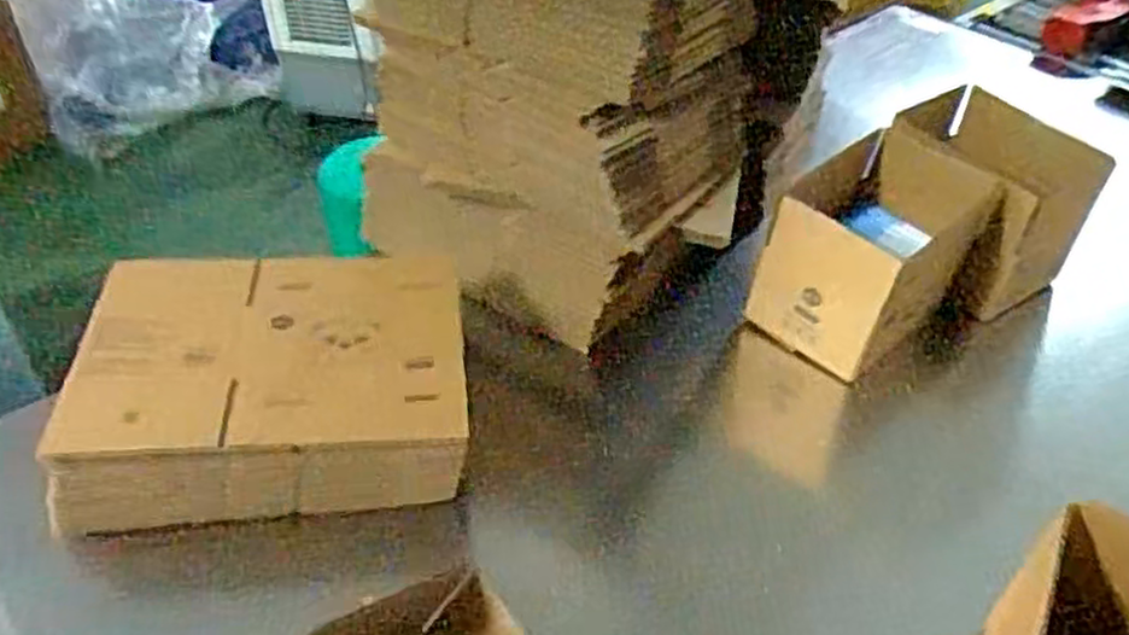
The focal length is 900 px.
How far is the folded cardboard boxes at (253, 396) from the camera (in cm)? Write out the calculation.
Opposite edges: (40, 436), (468, 398)
Physical span ≈ 46.4 cm
Apparent span = √((468 - 40)² + (436 - 398)²) = 430 px
Distance from the camera = focal length × physical span / apparent span = 900 × 46.4 / 430 = 97.1 cm
